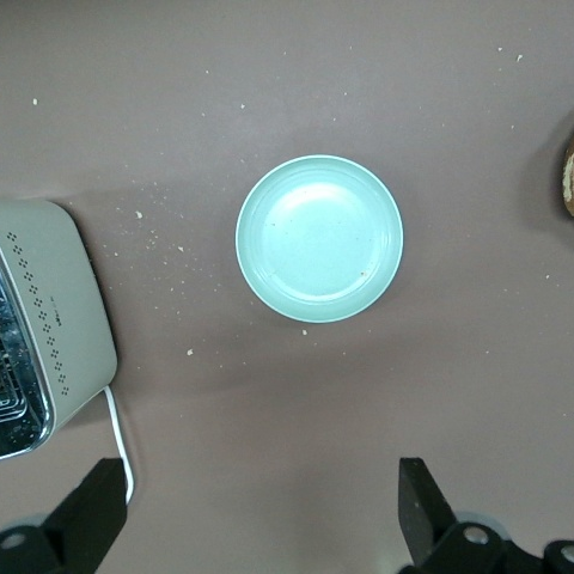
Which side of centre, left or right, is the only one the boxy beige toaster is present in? Left.
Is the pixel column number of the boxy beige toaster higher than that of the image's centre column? No.
